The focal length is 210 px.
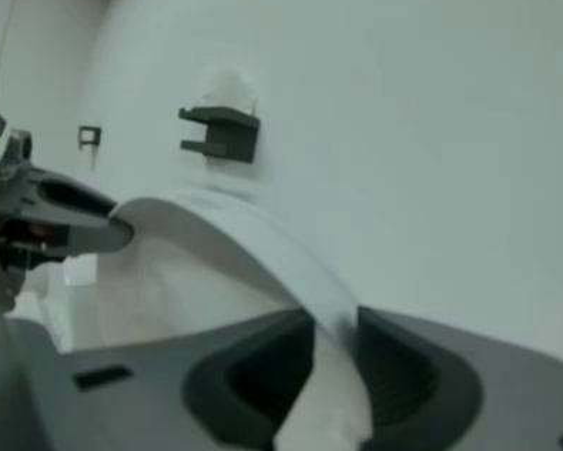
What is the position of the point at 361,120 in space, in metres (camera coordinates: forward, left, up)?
(0.327, -0.134, 0.184)

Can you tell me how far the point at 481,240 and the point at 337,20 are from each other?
503mm

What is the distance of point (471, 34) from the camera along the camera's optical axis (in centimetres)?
18.8

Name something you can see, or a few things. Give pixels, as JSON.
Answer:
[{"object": "lid", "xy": [243, 239]}]

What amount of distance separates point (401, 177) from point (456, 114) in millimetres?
144

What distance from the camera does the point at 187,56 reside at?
545mm

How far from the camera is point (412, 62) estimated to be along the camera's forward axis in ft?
0.85

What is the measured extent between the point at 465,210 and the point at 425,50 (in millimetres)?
291

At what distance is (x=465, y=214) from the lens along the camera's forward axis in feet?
0.86

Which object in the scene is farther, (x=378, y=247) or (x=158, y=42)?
(x=158, y=42)

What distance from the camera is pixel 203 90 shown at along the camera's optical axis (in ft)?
1.31

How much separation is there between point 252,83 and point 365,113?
10.74 inches

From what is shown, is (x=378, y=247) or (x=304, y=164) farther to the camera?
(x=304, y=164)

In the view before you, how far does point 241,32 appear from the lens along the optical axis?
431mm

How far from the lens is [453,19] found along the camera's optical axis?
195 mm

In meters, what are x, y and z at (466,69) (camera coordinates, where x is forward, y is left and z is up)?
(0.211, -0.294, 0.259)

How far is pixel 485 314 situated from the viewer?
26.4 cm

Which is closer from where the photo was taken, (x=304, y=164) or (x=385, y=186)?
(x=385, y=186)
